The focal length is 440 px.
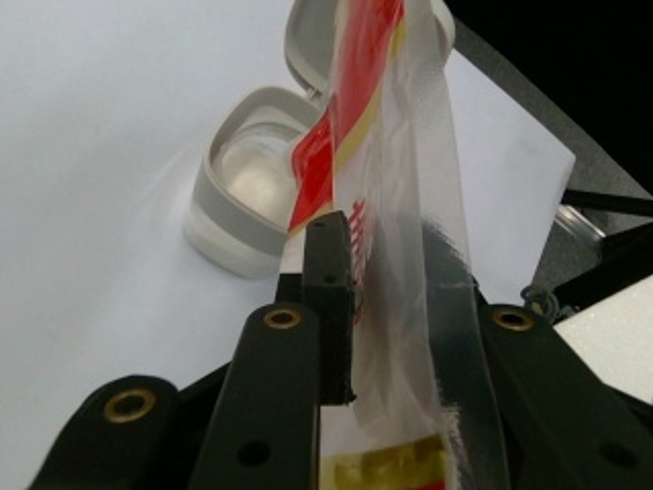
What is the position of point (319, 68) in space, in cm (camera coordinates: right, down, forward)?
(-0.4, -9.4, 23.6)

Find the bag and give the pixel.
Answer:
[392, 154]

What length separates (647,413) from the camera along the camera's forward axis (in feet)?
0.213

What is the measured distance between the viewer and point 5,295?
0.248 metres

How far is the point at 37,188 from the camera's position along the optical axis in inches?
10.61

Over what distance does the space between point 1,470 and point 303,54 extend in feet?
0.874

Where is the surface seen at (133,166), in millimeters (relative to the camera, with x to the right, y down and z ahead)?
(-129, -53, 296)

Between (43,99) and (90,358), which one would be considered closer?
(90,358)

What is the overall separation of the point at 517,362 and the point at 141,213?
0.889 ft

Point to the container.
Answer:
[243, 205]

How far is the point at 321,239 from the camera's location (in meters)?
0.098

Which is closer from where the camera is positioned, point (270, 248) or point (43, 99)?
point (270, 248)

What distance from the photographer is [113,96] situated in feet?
0.997

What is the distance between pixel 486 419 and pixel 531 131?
463 mm

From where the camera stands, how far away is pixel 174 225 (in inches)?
11.63

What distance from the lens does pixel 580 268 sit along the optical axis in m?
1.517

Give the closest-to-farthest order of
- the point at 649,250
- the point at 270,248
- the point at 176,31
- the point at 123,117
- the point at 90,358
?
the point at 270,248, the point at 90,358, the point at 123,117, the point at 176,31, the point at 649,250

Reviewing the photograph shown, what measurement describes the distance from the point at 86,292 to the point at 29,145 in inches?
3.97

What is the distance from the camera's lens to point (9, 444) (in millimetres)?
230
